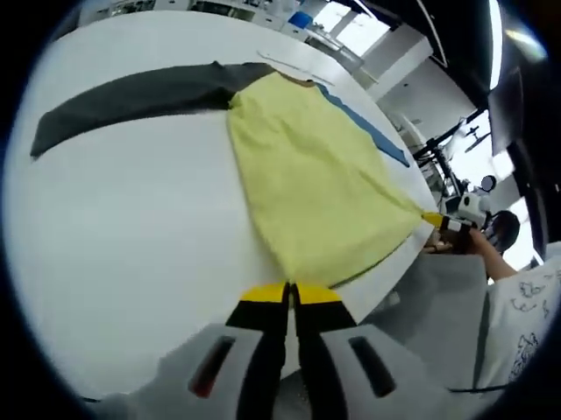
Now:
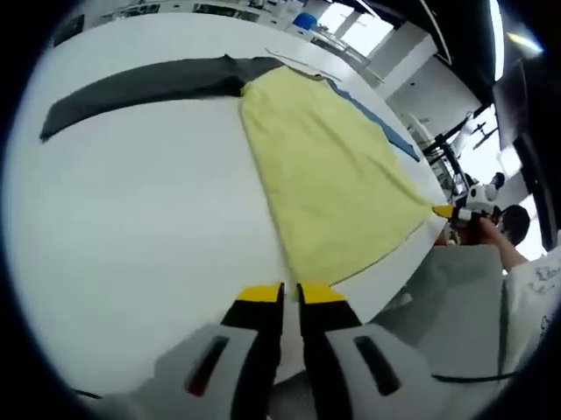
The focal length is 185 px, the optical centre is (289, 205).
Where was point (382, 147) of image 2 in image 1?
[371, 156]
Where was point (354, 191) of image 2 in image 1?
[340, 204]
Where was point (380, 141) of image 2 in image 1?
[369, 149]
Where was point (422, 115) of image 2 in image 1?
[414, 116]
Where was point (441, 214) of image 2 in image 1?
[430, 222]
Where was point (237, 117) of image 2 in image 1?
[224, 131]
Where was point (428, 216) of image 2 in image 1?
[416, 226]
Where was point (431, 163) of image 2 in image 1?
[422, 165]
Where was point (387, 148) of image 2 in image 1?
[376, 156]
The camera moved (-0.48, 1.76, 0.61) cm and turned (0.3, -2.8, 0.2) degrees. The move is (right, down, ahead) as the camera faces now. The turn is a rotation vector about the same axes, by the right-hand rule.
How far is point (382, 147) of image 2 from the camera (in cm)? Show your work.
Same point in image 1: (371, 156)
Lens distortion: too large to triangulate
Depth ≈ 36.0 cm
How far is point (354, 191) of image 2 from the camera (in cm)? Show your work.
Same point in image 1: (340, 204)
Lens distortion: small
With the camera's turn undone = (340, 204) rotated by (-0.3, 2.8, -0.2) degrees = (350, 205)
Disparity in y = 205 - 191 = 14 px
Pixels from centre = 205 - 205 = 0 px
Depth = (focal length * move down - pixels from centre * move ahead) / disparity = (185 * 1.76 - 0 * 0.61) / 14 = (325.6 - 0) / 14 = 325.6 / 14 = 23.3 cm
